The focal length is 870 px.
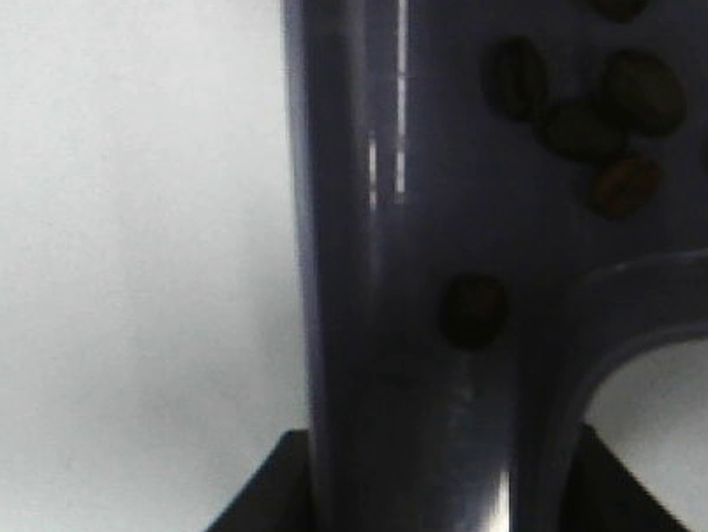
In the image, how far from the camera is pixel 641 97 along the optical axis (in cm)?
11.4

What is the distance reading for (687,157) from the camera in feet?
0.39

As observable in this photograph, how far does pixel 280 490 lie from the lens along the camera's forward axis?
0.10 metres

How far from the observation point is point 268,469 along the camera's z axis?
0.10 meters

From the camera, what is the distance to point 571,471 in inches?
3.99

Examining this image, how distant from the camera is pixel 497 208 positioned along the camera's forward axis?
0.12 m

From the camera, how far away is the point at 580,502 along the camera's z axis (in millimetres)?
97

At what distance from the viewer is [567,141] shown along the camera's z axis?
11.8 cm

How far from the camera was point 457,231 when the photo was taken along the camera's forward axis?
125mm
